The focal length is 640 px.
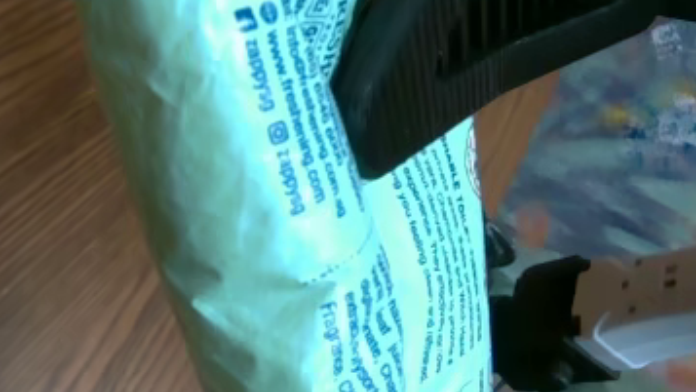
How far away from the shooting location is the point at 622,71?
0.883 meters

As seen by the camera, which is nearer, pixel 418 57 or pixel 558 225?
pixel 418 57

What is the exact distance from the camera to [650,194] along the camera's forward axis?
95.4 centimetres

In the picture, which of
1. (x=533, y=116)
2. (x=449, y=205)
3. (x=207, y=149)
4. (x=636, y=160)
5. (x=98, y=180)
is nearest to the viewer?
(x=207, y=149)

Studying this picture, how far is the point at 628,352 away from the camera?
1.302 ft

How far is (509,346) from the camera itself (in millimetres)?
450

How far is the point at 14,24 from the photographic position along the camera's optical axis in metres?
0.317

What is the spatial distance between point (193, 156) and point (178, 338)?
334 millimetres

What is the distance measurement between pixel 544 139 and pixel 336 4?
985 millimetres

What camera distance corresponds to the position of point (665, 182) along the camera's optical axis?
930 mm

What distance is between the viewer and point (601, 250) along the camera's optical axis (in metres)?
1.060

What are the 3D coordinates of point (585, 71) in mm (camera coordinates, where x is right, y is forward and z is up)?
(329, 908, 173)

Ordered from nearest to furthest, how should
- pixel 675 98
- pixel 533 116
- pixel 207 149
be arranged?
pixel 207 149 → pixel 533 116 → pixel 675 98

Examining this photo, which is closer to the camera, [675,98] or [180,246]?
[180,246]

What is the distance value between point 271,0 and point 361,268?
0.098 feet

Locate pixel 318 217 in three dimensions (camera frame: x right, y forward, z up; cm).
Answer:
(-0.3, 6.6, -0.2)

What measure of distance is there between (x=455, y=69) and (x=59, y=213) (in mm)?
291

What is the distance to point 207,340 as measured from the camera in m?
0.065

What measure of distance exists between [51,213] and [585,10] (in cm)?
29.3

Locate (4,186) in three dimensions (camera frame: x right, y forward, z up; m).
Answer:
(-0.170, 0.304, 0.005)

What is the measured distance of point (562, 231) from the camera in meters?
1.085

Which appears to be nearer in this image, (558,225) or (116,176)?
(116,176)

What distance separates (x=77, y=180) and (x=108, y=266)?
1.95 inches
